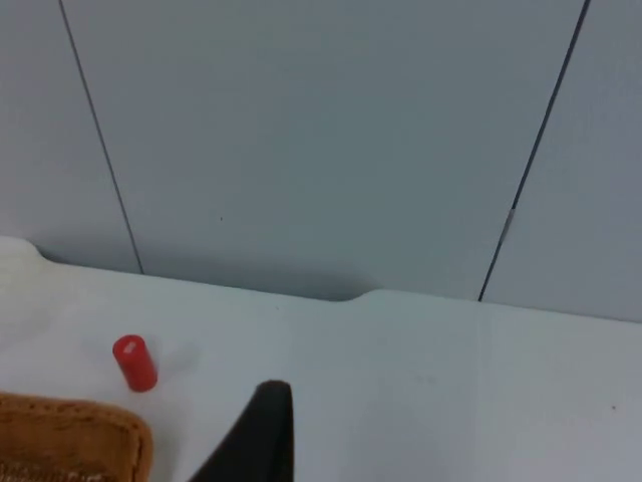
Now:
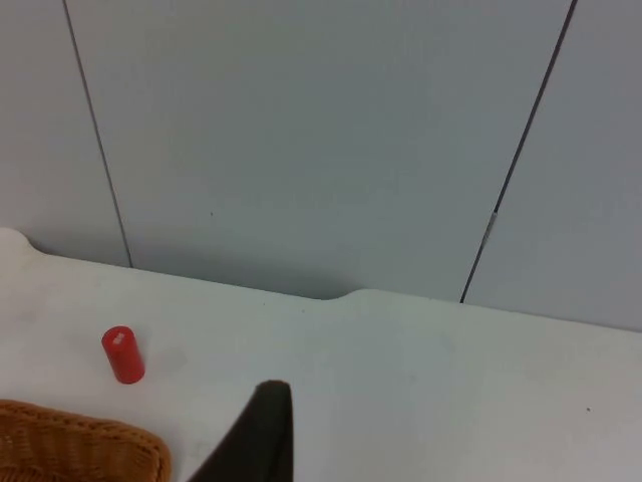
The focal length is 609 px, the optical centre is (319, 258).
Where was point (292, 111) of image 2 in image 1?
[299, 111]
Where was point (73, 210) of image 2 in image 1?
[81, 217]
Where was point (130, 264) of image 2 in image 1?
[141, 270]
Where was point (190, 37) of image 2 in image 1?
[191, 38]
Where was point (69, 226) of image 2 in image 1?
[78, 233]
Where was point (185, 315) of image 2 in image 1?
[196, 321]
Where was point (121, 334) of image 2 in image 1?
[132, 343]
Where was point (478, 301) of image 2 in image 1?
[498, 299]
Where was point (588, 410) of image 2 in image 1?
[614, 410]
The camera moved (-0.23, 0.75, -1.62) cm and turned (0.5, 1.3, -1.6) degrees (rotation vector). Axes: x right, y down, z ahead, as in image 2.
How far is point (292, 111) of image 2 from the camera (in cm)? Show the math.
Same point in image 1: (299, 111)
Lens distortion: small
Without the rotation = (299, 111) rotated by (-0.5, -1.3, 1.6) degrees = (289, 116)
Parallax in y = 116 - 111 = 5 px, too small to triangulate
Depth by eye ≈ 55.6 cm
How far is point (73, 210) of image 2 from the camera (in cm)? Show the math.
Same point in image 1: (81, 217)
Lens distortion: small
Without the rotation = (81, 217) rotated by (-0.5, -1.3, 1.6) degrees = (66, 215)
Parallax in x = 66 - 73 = -7 px, too small to triangulate
Depth by eye ≈ 71.1 cm
